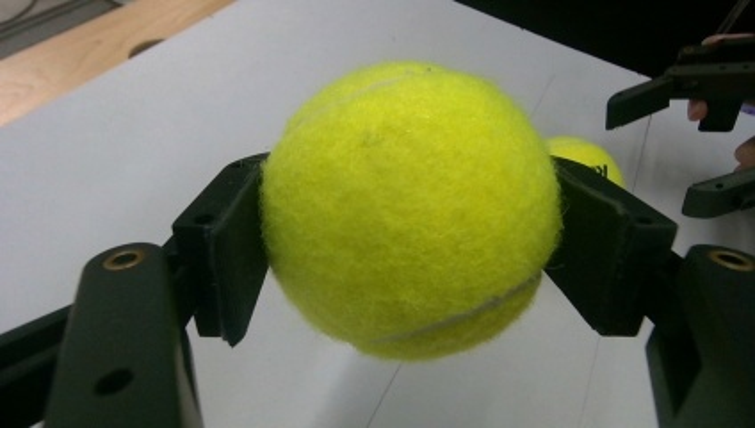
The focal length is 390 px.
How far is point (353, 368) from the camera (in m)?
0.20
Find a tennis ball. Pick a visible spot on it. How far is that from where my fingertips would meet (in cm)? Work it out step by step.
Where the fingertips would meet: pixel (394, 197), depth ≈ 10.8 cm
Tennis ball: pixel (576, 148), depth ≈ 21.7 cm
Forward = object depth − fingertip depth = 21.7 − 10.8 = 10.9 cm
Right of the fingertips ≈ 10.7 cm
Down from the fingertips ≈ -3.2 cm
Total distance = √(forward² + right² + down²) = √(10.9² + 10.7² + (-3.2)²) = 15.6 cm
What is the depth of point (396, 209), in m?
0.06
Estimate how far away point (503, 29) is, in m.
0.42
